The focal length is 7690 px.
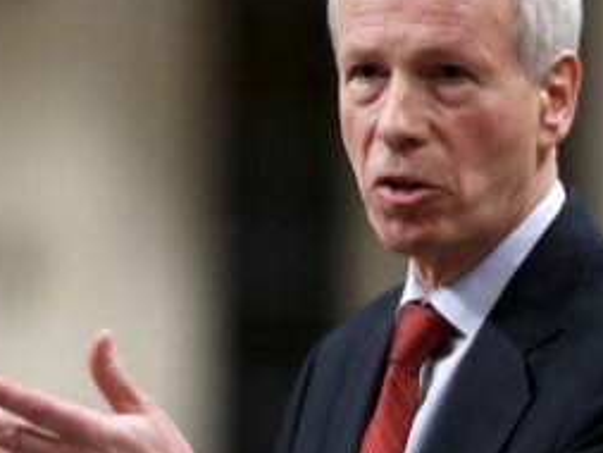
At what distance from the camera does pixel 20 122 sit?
2480 centimetres

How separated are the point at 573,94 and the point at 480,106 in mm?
237

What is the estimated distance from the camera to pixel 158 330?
25.0m

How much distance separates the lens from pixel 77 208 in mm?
24817

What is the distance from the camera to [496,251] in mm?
6995

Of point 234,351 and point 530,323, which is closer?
point 530,323

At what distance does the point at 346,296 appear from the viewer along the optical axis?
25.4m

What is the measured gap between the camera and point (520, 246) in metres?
6.99

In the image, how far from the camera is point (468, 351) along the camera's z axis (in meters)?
6.96

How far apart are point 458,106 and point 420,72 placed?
0.05 meters

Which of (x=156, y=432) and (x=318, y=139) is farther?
(x=318, y=139)

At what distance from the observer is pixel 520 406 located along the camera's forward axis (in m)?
6.77

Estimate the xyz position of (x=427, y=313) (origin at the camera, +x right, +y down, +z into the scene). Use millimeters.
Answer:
(116, 80, 7073)

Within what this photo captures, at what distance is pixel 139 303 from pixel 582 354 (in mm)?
18153

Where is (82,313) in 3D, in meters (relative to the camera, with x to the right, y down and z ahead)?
(-0.71, 0.28, 24.75)

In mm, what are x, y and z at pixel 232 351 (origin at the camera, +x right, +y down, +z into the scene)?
(-227, 412, 25311)

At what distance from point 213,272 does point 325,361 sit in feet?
58.0

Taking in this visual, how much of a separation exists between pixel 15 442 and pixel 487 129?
0.75 meters

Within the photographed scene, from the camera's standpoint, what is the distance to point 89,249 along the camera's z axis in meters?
24.9

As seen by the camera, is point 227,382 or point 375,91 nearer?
point 375,91

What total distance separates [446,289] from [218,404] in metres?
18.2
